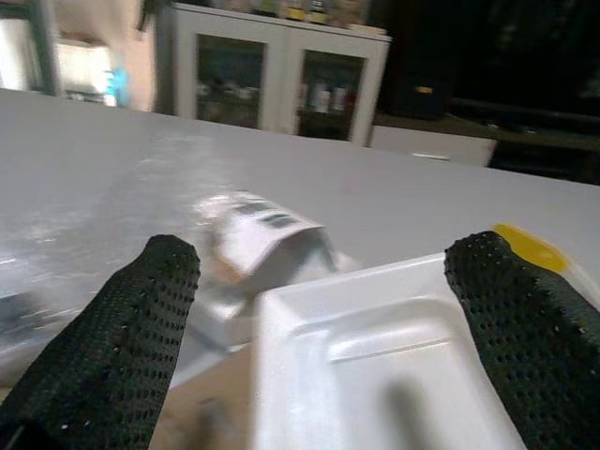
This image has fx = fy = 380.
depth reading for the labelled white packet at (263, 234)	0.20 metres
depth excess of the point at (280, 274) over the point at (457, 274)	0.10 metres
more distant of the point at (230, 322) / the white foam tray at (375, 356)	the point at (230, 322)
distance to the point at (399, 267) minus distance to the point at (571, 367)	0.10 metres
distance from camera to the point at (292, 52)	1.13 metres
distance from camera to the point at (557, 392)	0.06 metres
